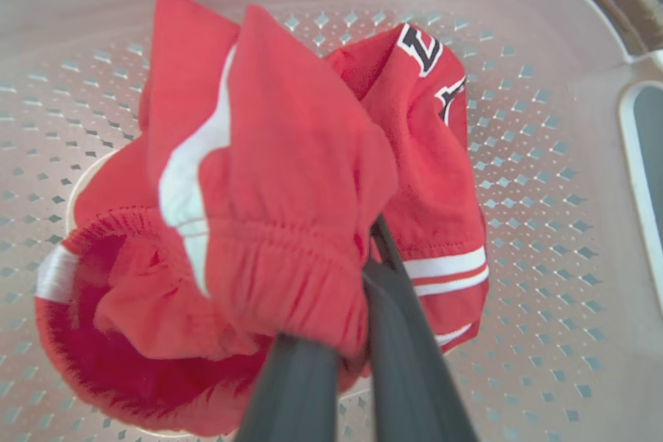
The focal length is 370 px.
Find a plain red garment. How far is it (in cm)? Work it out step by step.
Location: (403, 74)
Endpoints: (384, 32), (483, 305)
Span in the image = √((483 − 384)² + (305 − 32)²) = 290 px
Real span ≈ 12.5 cm
Depth = focal length × real span ÷ span in the image = 370 × 12.5 ÷ 290 = 15.9 cm
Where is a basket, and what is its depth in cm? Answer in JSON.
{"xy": [13, 18], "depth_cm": 10.9}
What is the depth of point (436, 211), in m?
0.143
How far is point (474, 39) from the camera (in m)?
0.169
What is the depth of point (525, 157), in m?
0.190
